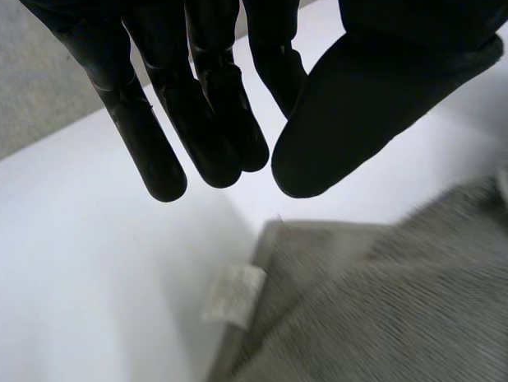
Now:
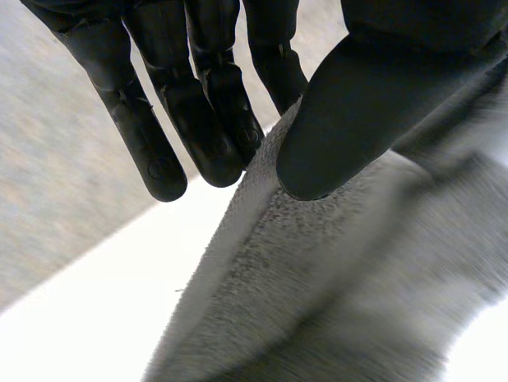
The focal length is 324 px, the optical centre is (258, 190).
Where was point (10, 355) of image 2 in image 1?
[3, 209]
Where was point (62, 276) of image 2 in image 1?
[38, 147]
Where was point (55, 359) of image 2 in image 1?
[51, 217]
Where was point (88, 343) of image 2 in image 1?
[80, 209]
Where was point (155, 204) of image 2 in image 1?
hidden
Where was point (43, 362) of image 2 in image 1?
[39, 219]
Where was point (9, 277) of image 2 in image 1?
out of view
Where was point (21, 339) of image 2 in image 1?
[11, 198]
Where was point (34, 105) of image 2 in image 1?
out of view
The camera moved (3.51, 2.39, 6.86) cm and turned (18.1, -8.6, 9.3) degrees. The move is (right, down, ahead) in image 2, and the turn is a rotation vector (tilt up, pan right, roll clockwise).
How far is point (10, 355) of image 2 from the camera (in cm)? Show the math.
Same point in image 1: (3, 209)
Lens distortion: small
Without the rotation = (3, 209) rotated by (-18.1, 8.6, -9.3) degrees = (70, 348)
Shift in x = 70 - 10 = 60 px
Pixels from centre = 70 - 258 = -188 px
Depth = (focal length * move right - pixels from centre * move ahead) / shift = (324 * 3.51 - (-188) * 6.86) / 60 = (1137.24 - (-1289.68)) / 60 = 2426.92 / 60 = 40.4 cm
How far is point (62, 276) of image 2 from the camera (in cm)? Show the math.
Same point in image 1: (38, 147)
Lens distortion: small
Without the rotation = (38, 147) rotated by (-18.1, 8.6, -9.3) degrees = (103, 280)
Shift in x = 103 - 62 = 41 px
Pixels from centre = 103 - 258 = -155 px
Depth = (focal length * move right - pixels from centre * move ahead) / shift = (324 * 3.51 - (-155) * 6.86) / 41 = (1137.24 - (-1063.3)) / 41 = 2200.54 / 41 = 53.7 cm
